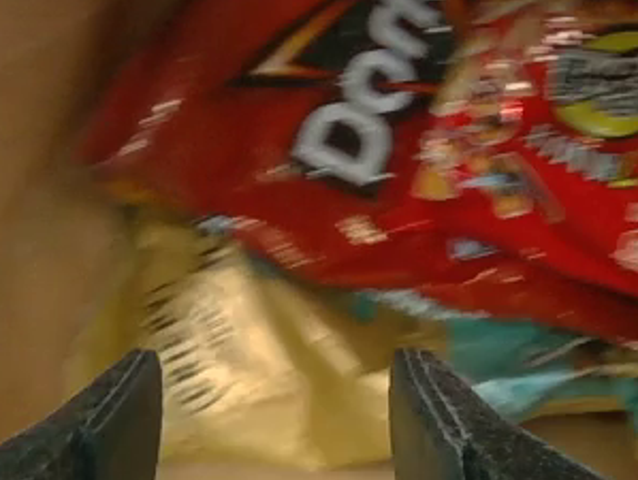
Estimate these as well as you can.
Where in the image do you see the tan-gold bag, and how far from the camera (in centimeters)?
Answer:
<246, 365>, 27.9 cm
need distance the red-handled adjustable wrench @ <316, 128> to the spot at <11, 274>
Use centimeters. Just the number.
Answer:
not found
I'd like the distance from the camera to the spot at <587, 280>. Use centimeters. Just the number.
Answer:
26.3
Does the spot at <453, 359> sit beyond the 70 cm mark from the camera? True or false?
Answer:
false
